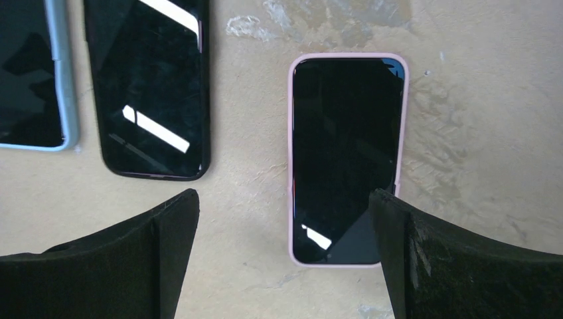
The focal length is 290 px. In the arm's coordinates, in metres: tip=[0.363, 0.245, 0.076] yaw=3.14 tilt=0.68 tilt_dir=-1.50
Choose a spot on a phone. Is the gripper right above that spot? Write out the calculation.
Phone: pixel (345, 146)
Going straight down, the gripper lands at: (288, 171)
Offset right in the image ≈ 0.037 m
Offset up in the image ≈ 0.017 m
Image right, in the arm's axes = (cos(yaw), sin(yaw)) = (cos(3.14), sin(3.14)) = (-1.000, 0.002)
Image up, in the arm's axes = (-sin(yaw), cos(yaw)) = (-0.002, -1.000)
Move = offset right × image right + offset up × image up = 0.037 × (-1.000, 0.002) + 0.017 × (-0.002, -1.000) = (-0.037, -0.017) m
Target = tip + move = (0.363, 0.245) + (-0.037, -0.017) = (0.326, 0.228) m
Length of the move = √((-0.037)² + (-0.017)²) = 0.041 m
Lined up (within 0.02 m)? 0.041 ≥ 0.02, so no
